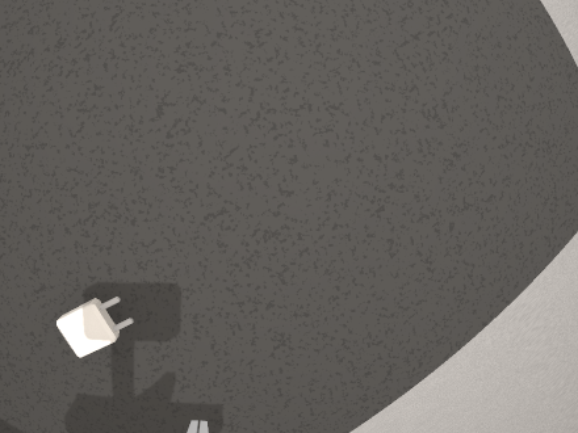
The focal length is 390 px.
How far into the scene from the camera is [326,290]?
11.21 inches

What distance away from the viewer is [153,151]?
0.826 feet

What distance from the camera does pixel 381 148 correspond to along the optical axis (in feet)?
0.900

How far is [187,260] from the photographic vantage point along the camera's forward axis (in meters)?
0.267

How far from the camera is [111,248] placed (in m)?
0.257

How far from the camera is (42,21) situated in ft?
0.732

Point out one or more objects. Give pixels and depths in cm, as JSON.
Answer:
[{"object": "plug", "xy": [91, 327], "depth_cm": 24.8}]

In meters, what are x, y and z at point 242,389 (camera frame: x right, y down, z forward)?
(-0.035, 0.138, 0.289)

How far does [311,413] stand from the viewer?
0.302 m

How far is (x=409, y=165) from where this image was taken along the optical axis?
279mm
